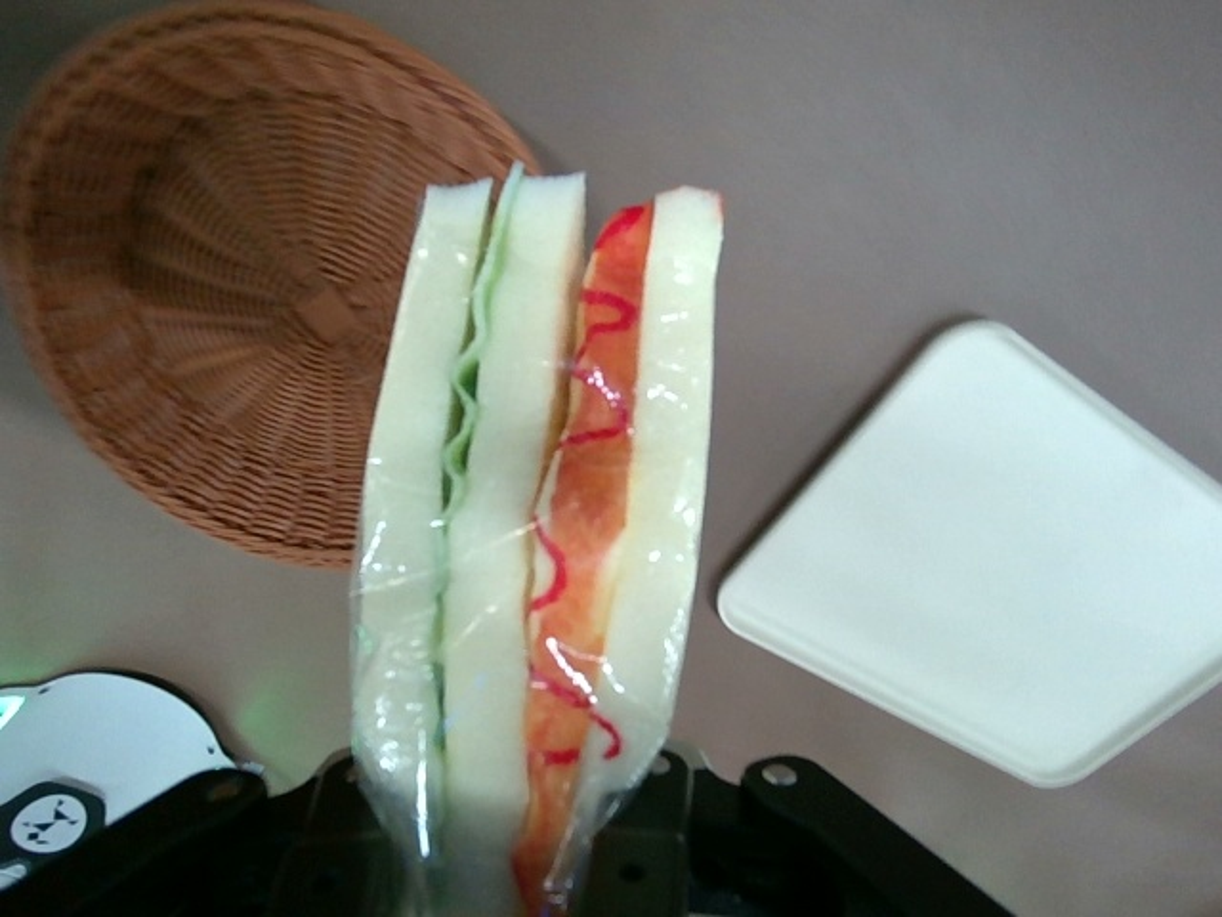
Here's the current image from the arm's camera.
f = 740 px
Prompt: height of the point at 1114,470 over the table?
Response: 0.0 inches

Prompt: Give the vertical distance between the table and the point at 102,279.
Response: 0.9 inches

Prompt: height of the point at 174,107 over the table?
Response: 1.0 inches

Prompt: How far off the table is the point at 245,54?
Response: 1.5 inches

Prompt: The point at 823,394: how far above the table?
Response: 0.0 inches

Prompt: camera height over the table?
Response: 16.4 inches

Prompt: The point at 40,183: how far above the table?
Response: 1.9 inches

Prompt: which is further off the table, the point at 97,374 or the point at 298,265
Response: the point at 97,374

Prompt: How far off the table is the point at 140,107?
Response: 1.4 inches

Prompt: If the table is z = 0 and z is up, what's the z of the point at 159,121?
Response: 0.9 inches

